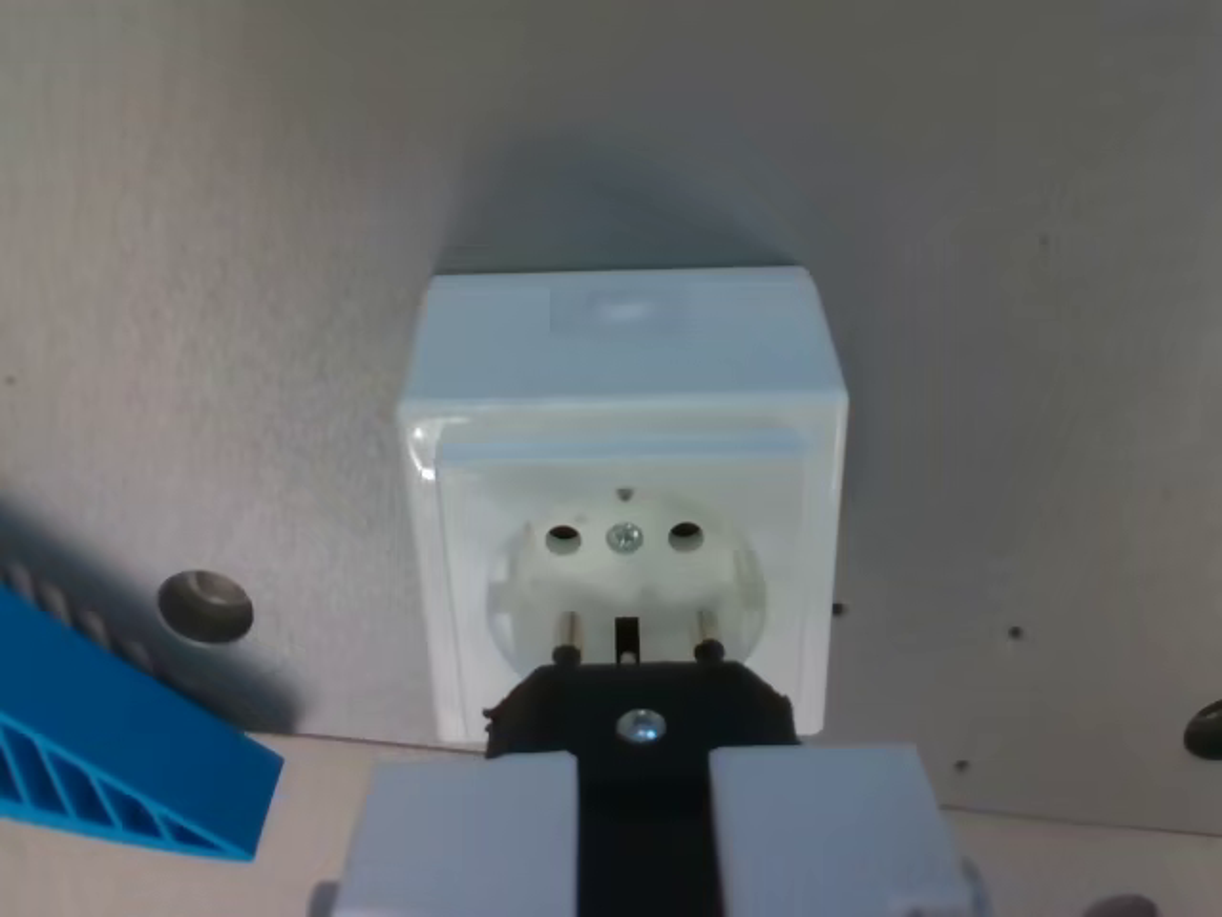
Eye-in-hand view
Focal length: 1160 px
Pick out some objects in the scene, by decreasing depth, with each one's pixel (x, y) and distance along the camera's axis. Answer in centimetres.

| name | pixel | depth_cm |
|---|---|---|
| blue plastic part | [92, 744] | 20.7 |
| white power socket | [661, 451] | 15.5 |

